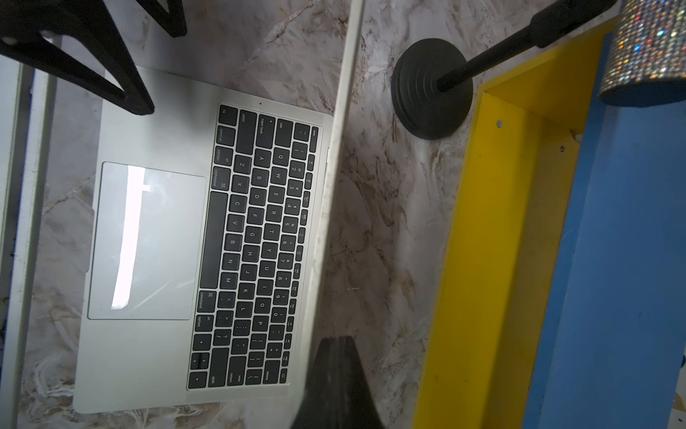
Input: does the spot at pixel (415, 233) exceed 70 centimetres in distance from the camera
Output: nope
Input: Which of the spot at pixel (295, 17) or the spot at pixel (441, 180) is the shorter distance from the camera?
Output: the spot at pixel (295, 17)
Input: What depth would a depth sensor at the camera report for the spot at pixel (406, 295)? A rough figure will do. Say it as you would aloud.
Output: thirty-three centimetres
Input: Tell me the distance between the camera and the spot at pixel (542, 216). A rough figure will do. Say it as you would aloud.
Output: thirty-seven centimetres
